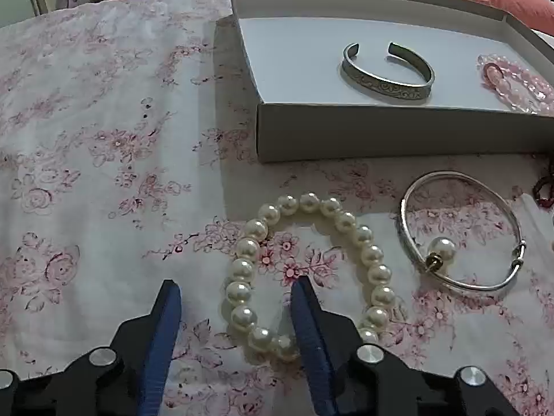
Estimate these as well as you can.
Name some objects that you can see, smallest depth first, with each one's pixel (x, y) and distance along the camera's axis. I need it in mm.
- white pearl bracelet: [243, 319]; 120 mm
- silver bangle with pearl: [441, 251]; 126 mm
- silver cuff bracelet: [381, 85]; 200 mm

